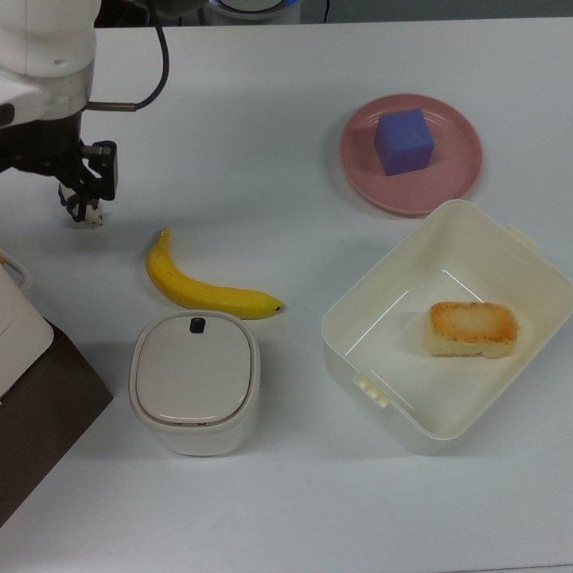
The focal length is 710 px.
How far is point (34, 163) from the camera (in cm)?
66.6
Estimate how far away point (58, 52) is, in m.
0.528
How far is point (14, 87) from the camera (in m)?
0.538
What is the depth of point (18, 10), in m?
0.487
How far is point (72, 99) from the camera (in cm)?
57.4
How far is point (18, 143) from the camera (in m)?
0.608
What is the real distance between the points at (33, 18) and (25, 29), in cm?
1.4
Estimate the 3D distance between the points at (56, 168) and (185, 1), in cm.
20.0
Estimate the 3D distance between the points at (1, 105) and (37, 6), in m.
0.090
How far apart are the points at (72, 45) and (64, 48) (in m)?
0.007
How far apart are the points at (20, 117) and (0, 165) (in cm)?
11.9
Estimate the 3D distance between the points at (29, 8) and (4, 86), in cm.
7.6
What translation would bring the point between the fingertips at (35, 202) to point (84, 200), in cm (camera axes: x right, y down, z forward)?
5.8, 0.0, -2.4
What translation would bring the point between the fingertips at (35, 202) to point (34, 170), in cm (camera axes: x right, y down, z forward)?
2.1, -2.3, -5.8
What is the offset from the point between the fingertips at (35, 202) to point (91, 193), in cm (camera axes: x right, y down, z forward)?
6.7, -0.5, -3.0
